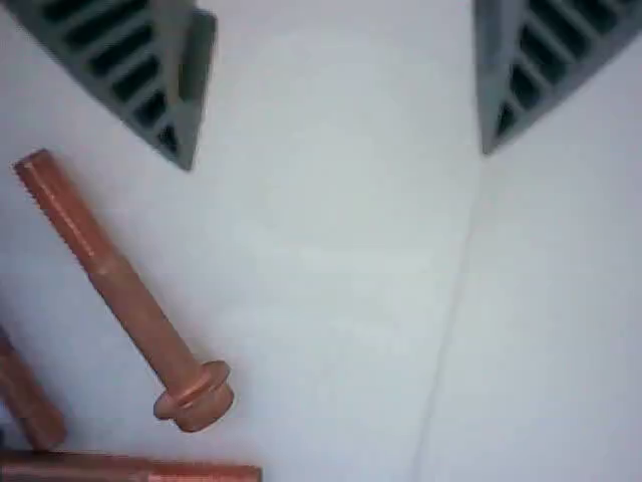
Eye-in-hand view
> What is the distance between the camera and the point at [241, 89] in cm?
22.4 cm.
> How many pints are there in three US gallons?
There are 24 US pints in three US gallons.
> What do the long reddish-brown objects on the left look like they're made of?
Copper-coloured metal
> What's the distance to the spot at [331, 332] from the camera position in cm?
20.2 cm.
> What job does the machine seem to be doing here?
It seems to be getting ready to pick up bolts from a pale surface.
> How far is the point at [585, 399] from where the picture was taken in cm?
19.8 cm.
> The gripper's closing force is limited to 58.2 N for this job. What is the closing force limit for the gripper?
The gripper's closing force is limited to 58.2 N.
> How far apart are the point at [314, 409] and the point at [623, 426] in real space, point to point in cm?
13.3 cm.
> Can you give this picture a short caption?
Open gripper above copper-coloured bolts
